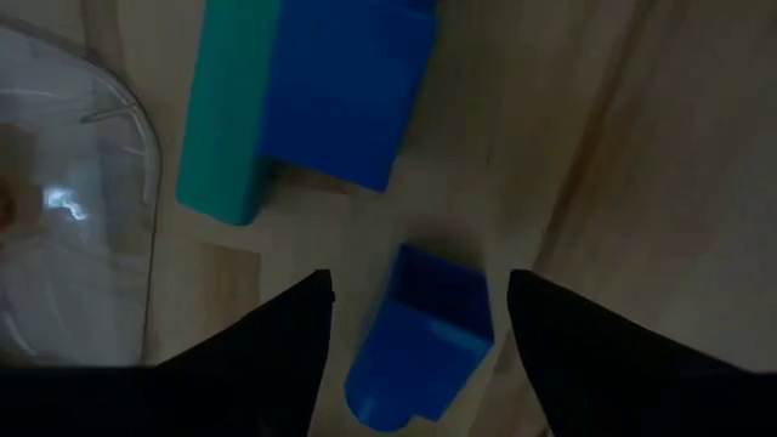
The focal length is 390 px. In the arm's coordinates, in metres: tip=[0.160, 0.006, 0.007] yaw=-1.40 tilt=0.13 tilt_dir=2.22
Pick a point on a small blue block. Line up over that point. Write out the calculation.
Small blue block: at (418, 340)
Where the gripper would land: (427, 290)
Gap right in the picture: about -0.002 m
Gap up in the picture: about -0.008 m
Picture right, in the arm's axes = (cos(yaw), sin(yaw)) = (cos(-1.40), sin(-1.40)) = (0.170, -0.985)
Picture up, in the arm's axes = (-sin(yaw), cos(yaw)) = (0.985, 0.170)
Move = gap right * picture right + gap up * picture up = -0.002 * (0.170, -0.985) + (-0.008) * (0.985, 0.170) = (-0.008, 0.001) m
Target = tip + move = (0.160, 0.006) + (-0.008, 0.001) = (0.152, 0.007) m
Distance to move = sqrt((-0.008)^2 + 0.001^2) = 0.008 m
Lined up already (within 0.02 m)? 0.008 < 0.02, so yes
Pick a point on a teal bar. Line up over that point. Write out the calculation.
Teal bar: at (225, 121)
Where the gripper would land: (427, 290)
Gap right in the picture: about -0.052 m
Gap up in the picture: about 0.046 m
Picture right, in the arm's axes = (cos(yaw), sin(yaw)) = (cos(-1.40), sin(-1.40)) = (0.170, -0.985)
Picture up, in the arm's axes = (-sin(yaw), cos(yaw)) = (0.985, 0.170)
Move = gap right * picture right + gap up * picture up = -0.052 * (0.170, -0.985) + 0.046 * (0.985, 0.170) = (0.036, 0.059) m
Target = tip + move = (0.160, 0.006) + (0.036, 0.059) = (0.196, 0.065) m
Distance to move = sqrt(0.036^2 + 0.059^2) = 0.069 m
Lined up already (within 0.02 m)? 0.069 >= 0.02, so no
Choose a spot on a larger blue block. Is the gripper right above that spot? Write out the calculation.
Larger blue block: at (346, 90)
Where the gripper would land: (427, 290)
Gap right in the picture: about -0.017 m
Gap up in the picture: about 0.055 m
Picture right, in the arm's axes = (cos(yaw), sin(yaw)) = (cos(-1.40), sin(-1.40)) = (0.170, -0.985)
Picture up, in the arm's axes = (-sin(yaw), cos(yaw)) = (0.985, 0.170)
Move = gap right * picture right + gap up * picture up = -0.017 * (0.170, -0.985) + 0.055 * (0.985, 0.170) = (0.051, 0.026) m
Target = tip + move = (0.160, 0.006) + (0.051, 0.026) = (0.211, 0.032) m
Distance to move = sqrt(0.051^2 + 0.026^2) = 0.057 m
Lined up (within 0.02 m)? 0.057 >= 0.02, so no
